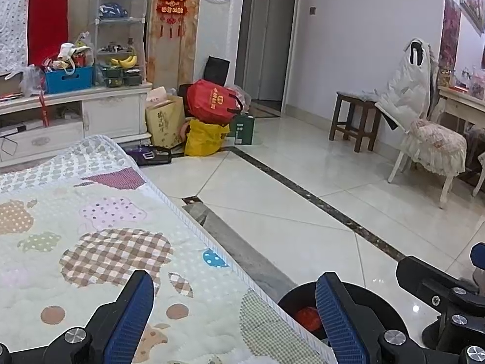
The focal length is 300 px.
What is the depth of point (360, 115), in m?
2.60
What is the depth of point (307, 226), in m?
1.41
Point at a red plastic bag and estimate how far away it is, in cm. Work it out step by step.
Pixel: (212, 104)
Endpoints: (186, 95), (238, 113)
Size in the image = sqrt((238 - 186)^2 + (113 - 95)^2) = 55 px
Real size ≈ 37.0 cm
Distance = focal length * real size / size in the image = 300 * 37.0 / 55 = 201.8 cm
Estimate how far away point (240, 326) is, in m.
0.27
